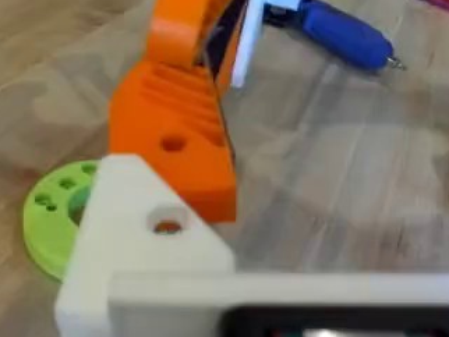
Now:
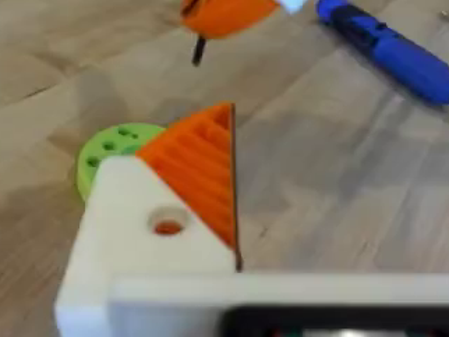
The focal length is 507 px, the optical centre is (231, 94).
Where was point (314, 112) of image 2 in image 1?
[252, 93]
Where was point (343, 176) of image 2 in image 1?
[287, 154]
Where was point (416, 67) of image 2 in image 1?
[346, 35]
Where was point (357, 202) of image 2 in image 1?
[304, 179]
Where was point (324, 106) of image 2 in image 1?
[261, 86]
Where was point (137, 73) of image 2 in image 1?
[63, 78]
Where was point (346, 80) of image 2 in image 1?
[280, 56]
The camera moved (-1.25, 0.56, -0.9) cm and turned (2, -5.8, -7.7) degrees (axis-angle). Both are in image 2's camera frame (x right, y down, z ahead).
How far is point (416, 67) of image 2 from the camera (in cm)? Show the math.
Match in image 1: (346, 35)
Lens distortion: small
Without the rotation = (346, 35) rotated by (-2, 5.8, 7.7) degrees = (407, 71)
Shift in x = 407 - 416 = -9 px, too small to triangulate
Estimated depth ≈ 56.3 cm
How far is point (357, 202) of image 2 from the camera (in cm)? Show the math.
Match in image 1: (304, 179)
Lens distortion: small
Without the rotation = (304, 179) rotated by (-2, 5.8, 7.7) degrees = (344, 212)
Shift in x = 344 - 357 = -13 px
Pixels from centre = 344 - 231 = 113 px
Depth = (focal length * move right - pixels from centre * move ahead) / shift = (507 * (-1.25) - 113 * (-0.9)) / (-13) = (-633.75 - (-101.7)) / (-13) = -532.05 / (-13) = 40.9 cm
